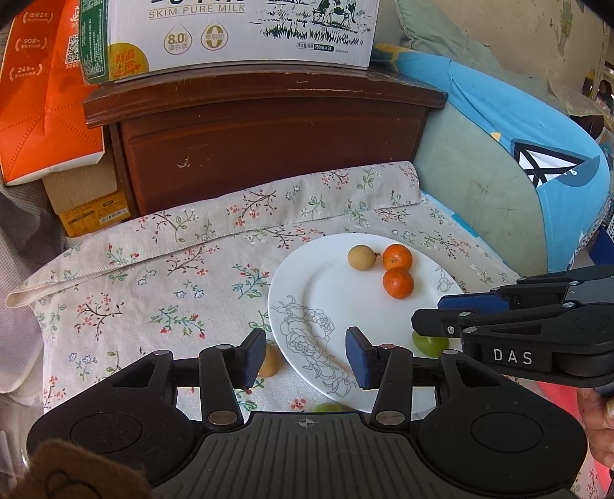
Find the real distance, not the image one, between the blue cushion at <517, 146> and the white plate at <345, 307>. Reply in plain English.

From the blue cushion at <517, 146> to the white plate at <345, 307> it is 33.2 centimeters.

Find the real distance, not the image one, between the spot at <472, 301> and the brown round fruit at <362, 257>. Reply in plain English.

From the spot at <472, 301> to the brown round fruit at <362, 257> it is 12.7 centimeters.

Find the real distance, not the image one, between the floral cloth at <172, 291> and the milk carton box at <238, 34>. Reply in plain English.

From the floral cloth at <172, 291> to the milk carton box at <238, 34> it is 29.1 centimeters.

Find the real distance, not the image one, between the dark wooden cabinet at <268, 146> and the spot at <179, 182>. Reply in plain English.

From the dark wooden cabinet at <268, 146> to the spot at <179, 182> it is 11.2 centimeters.

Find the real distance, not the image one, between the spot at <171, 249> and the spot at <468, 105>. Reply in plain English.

From the spot at <171, 249> to the spot at <468, 105> it is 46.2 centimeters.

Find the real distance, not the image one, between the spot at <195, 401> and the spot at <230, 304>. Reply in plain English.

From the spot at <195, 401> to the spot at <230, 304> it is 9.4 centimeters.

